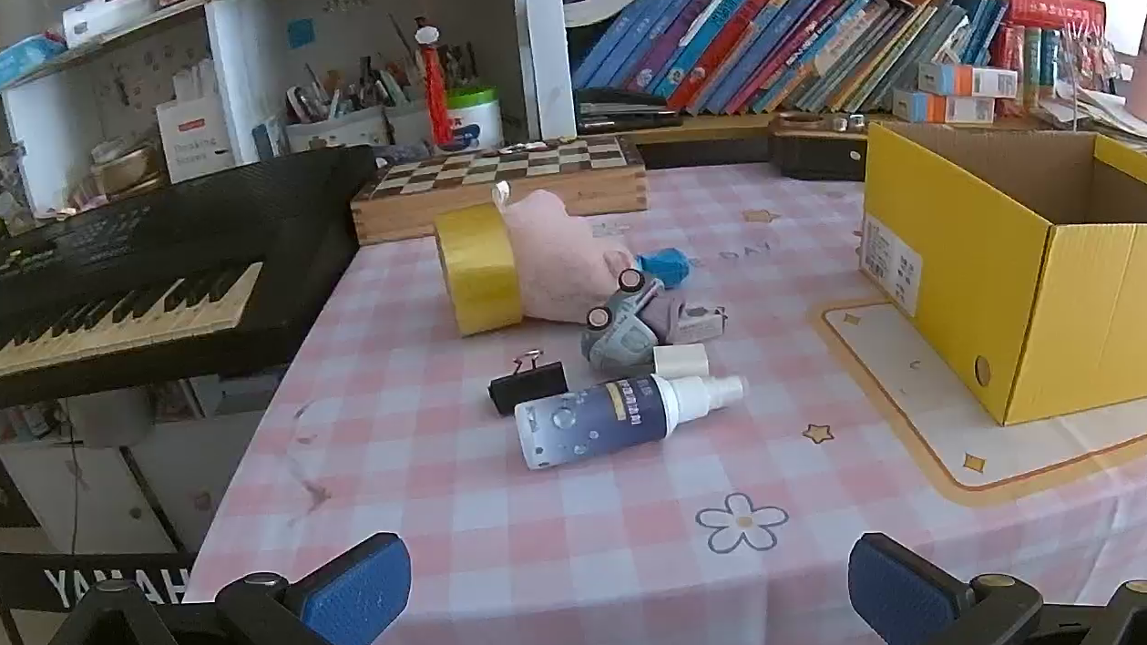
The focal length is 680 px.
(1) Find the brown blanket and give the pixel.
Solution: not in view
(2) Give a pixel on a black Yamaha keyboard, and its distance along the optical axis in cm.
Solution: (x=106, y=291), 56.3 cm
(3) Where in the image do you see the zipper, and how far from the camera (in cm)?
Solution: can't see any zipper
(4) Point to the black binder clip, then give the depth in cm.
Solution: (x=527, y=379), 37.6 cm
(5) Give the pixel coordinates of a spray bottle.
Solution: (x=601, y=414)
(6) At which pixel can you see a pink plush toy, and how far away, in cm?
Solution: (x=559, y=268), 42.1 cm
